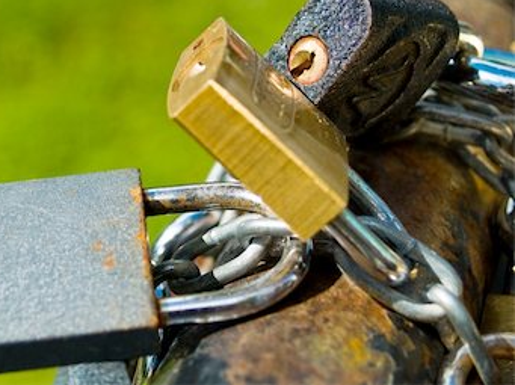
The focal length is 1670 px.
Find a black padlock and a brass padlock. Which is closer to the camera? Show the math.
Black padlock: pixel (366, 53), depth ≈ 44.4 cm
Brass padlock: pixel (262, 129), depth ≈ 40.2 cm
Compare the depths: 40.2 < 44.4
Answer: brass padlock
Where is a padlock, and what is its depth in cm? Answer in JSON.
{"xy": [92, 269], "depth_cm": 41.5}
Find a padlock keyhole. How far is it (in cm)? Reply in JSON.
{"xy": [308, 61], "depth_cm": 45.2}
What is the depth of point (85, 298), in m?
0.41
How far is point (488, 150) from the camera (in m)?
0.50
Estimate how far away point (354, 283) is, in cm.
42.4
